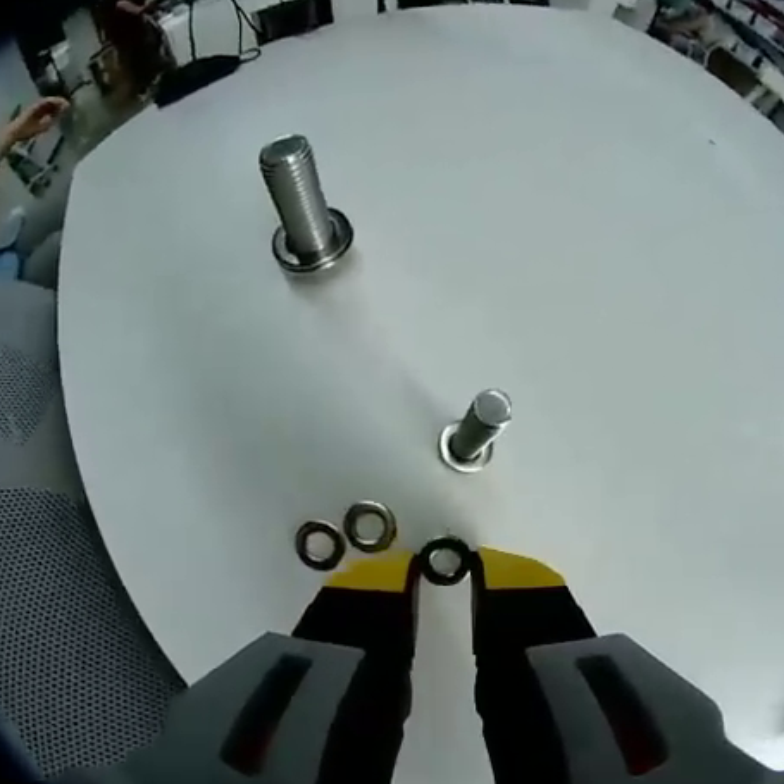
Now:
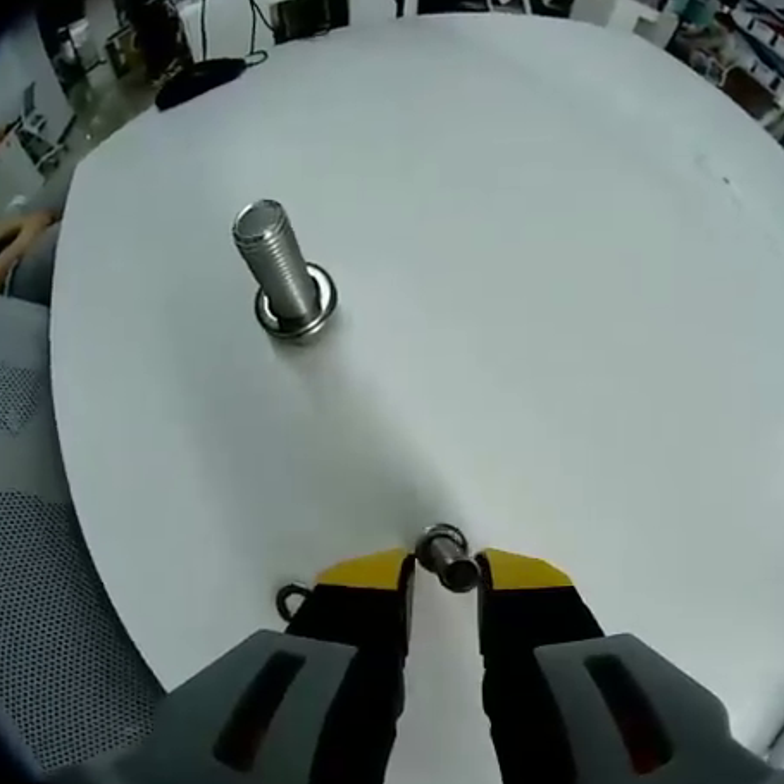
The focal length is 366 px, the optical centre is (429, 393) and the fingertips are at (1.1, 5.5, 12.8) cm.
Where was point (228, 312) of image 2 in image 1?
[242, 259]
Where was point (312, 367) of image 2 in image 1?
[326, 300]
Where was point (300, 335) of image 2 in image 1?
[315, 268]
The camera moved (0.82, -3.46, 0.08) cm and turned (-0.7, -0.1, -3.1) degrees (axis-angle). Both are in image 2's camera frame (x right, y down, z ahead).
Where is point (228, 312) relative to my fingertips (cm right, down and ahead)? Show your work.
Match in image 1: (242, 259)
Lens distortion: too large to triangulate
Depth ≈ 16.0 cm
Right of the camera ≈ -10.1 cm
Down from the camera ≈ -4.0 cm
Offset = (right, down, depth) - fingertips = (-10.1, -4.0, 16.0) - (1.1, 5.5, 12.8) = (-11.2, -9.5, 3.2) cm
If I closed now, would that point be between the fingertips? no
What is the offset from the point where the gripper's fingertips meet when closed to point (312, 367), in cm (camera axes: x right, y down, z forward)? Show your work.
Match in image 1: (326, 300)
Lens distortion: small
With the camera's turn undone = (326, 300) rotated by (0.7, 0.1, 3.1) degrees = (332, 290)
Disparity in y = 290 - 367 = -77 px
Pixels from centre = 290 - 393 = -103 px
Depth = (focal length × move down - pixels from centre × move ahead) / disparity = (366 × (-3.46) - (-103) × 0.08) / (-77) = (-1266.36 - (-8.24)) / (-77) = -1258.12 / (-77) = 16.3 cm
Right of the camera ≈ -5.5 cm
Down from the camera ≈ -1.2 cm
Offset = (right, down, depth) - fingertips = (-5.5, -1.2, 16.3) - (1.1, 5.5, 12.8) = (-6.6, -6.7, 3.5) cm
If I closed now, would that point be between the fingertips? no
